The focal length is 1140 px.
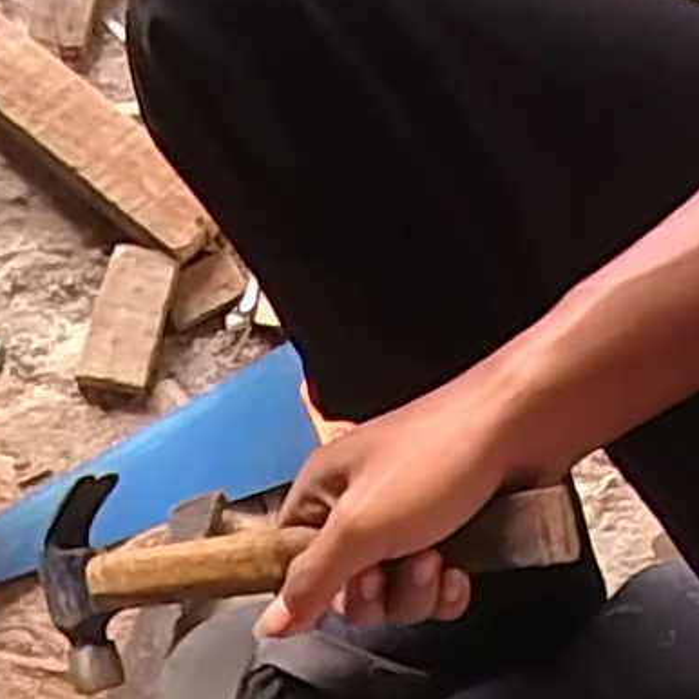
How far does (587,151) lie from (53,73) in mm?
500

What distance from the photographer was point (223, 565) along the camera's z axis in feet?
1.56

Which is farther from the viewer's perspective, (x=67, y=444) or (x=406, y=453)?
(x=67, y=444)

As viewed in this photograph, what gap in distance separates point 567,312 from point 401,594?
125 mm

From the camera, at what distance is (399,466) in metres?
0.41

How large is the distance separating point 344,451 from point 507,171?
0.18 metres

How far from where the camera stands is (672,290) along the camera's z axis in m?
0.42

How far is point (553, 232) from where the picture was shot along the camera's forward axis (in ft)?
1.87

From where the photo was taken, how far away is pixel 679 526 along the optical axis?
0.49 metres

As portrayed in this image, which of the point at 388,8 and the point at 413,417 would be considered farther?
the point at 388,8

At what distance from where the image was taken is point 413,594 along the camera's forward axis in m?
0.44

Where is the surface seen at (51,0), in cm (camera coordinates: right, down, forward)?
(-24.8, -29.0, 96.4)

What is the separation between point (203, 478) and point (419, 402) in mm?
421

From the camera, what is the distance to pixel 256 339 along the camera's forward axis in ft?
2.83

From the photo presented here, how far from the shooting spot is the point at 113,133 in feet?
2.89

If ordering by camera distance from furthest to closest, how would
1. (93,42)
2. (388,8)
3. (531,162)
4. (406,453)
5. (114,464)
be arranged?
1. (93,42)
2. (114,464)
3. (531,162)
4. (388,8)
5. (406,453)

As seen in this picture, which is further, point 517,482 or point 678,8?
point 678,8

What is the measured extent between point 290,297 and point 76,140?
1.269 feet

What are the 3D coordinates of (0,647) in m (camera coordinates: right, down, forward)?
(-0.228, 0.195, 0.734)

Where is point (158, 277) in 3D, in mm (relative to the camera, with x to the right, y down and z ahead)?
(-142, -53, 849)

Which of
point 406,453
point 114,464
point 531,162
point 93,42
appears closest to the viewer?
point 406,453

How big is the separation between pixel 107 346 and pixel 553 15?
426 mm

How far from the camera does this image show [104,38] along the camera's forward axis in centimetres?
99.0
